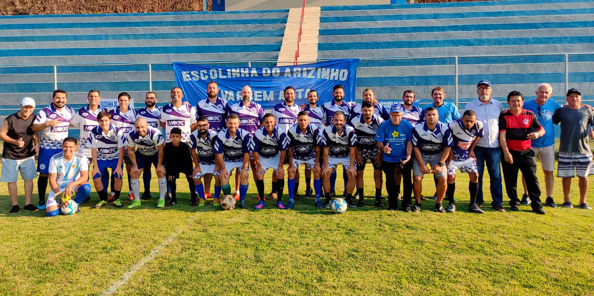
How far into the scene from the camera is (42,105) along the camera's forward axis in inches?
583

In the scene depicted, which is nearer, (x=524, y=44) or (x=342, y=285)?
(x=342, y=285)

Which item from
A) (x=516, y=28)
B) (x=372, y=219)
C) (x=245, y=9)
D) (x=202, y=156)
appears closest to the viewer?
(x=372, y=219)

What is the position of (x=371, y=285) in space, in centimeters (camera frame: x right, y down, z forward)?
(62, 114, 339)

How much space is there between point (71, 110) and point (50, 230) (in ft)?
8.76

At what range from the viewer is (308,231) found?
485cm

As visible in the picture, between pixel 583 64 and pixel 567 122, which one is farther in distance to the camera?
pixel 583 64

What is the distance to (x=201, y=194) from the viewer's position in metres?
6.36

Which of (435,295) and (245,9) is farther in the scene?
(245,9)

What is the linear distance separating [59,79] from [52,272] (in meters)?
15.0

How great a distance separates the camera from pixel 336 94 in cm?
704

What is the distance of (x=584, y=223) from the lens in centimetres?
510

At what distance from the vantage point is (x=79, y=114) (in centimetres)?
669

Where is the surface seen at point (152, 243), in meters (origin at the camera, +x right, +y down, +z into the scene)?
(-1.57, 1.04, 4.41)

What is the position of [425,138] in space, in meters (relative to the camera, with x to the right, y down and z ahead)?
(1.81, -0.13, 5.74)

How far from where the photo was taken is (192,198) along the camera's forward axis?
20.7 ft

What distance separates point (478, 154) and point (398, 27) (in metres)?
13.6

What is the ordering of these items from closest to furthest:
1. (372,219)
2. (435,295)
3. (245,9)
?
1. (435,295)
2. (372,219)
3. (245,9)

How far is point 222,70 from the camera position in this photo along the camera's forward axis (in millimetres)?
10898

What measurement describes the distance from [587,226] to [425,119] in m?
2.35

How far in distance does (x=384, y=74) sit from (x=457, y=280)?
12.8 m

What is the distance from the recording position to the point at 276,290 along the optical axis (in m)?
3.31

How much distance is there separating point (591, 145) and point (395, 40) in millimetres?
8509
